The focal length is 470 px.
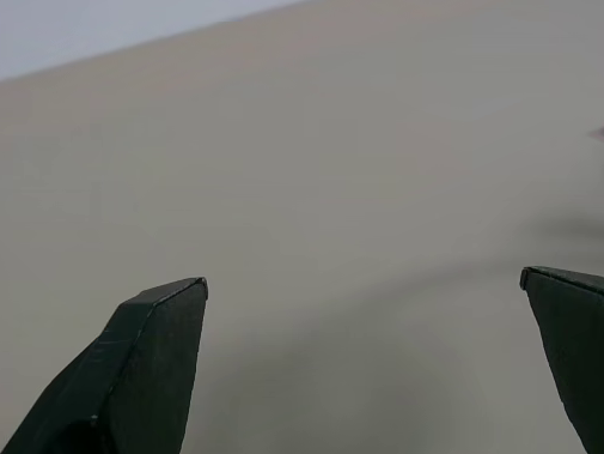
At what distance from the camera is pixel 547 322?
0.309 ft

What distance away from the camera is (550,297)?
9.3 cm

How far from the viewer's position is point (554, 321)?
91 millimetres

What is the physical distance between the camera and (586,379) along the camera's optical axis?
0.258 ft

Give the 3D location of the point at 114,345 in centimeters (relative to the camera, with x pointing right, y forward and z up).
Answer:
(-2.7, 6.9, -1.7)

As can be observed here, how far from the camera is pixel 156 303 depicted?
0.259 feet

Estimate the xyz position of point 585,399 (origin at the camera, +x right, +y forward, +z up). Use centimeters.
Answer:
(5.0, 7.9, -3.0)

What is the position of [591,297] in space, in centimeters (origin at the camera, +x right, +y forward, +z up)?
(5.0, 7.8, -1.2)

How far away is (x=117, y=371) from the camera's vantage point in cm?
6.4

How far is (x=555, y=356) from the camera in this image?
0.09 meters

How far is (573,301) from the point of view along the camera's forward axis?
8.4 centimetres

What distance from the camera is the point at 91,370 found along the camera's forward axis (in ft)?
0.21
